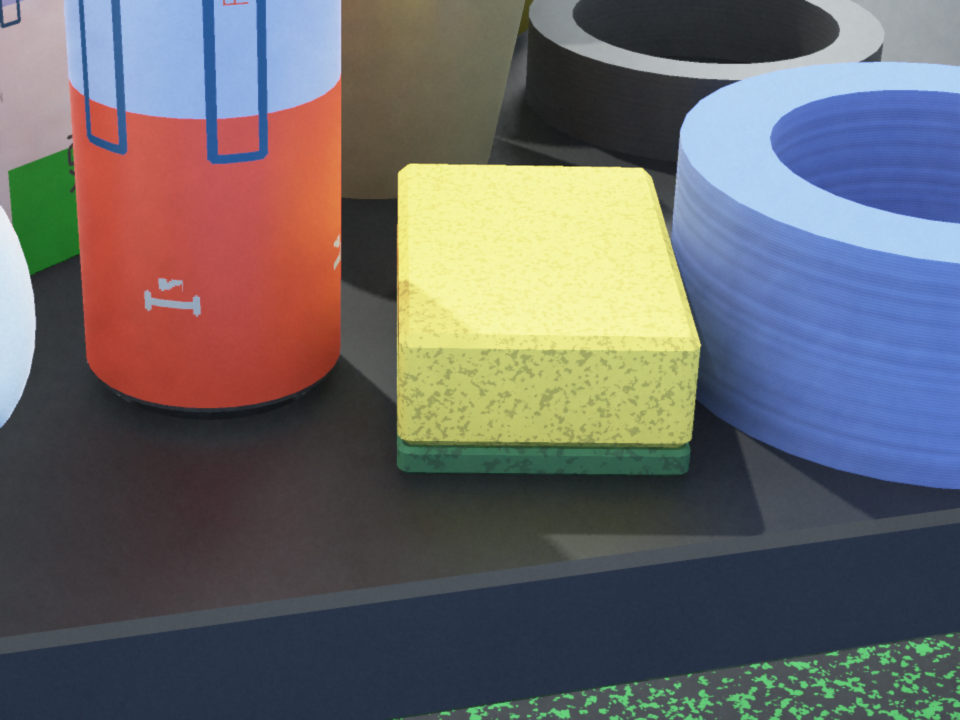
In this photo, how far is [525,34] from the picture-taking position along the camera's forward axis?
0.630 m

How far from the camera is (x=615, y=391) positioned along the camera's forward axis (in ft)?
1.256

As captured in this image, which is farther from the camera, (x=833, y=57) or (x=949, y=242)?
(x=833, y=57)

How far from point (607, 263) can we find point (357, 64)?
10.9 centimetres

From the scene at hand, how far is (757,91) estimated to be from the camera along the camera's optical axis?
450mm

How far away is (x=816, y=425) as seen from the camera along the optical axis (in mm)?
397

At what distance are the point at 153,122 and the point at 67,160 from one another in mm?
94

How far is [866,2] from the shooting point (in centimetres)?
67.2

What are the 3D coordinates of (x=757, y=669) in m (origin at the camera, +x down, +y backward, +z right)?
(0.223, -1.449, 0.200)

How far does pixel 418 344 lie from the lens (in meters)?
0.377

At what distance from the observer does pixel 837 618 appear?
0.388 metres

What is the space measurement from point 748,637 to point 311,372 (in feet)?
0.337

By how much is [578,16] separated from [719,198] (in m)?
0.200

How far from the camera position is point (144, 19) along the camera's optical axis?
365 millimetres

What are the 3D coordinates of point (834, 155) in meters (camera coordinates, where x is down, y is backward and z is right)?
(-0.046, -0.457, 0.081)

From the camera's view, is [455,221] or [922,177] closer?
[455,221]
